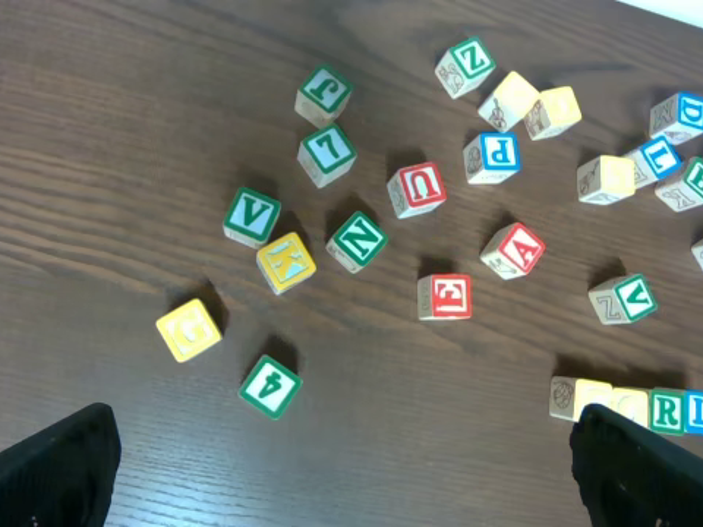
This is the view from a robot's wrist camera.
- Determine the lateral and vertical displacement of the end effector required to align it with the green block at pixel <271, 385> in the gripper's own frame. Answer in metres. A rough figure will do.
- The gripper should go 0.04 m to the left and 0.13 m down.
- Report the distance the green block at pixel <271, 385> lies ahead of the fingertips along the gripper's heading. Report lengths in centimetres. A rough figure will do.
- Around 17 cm forward.
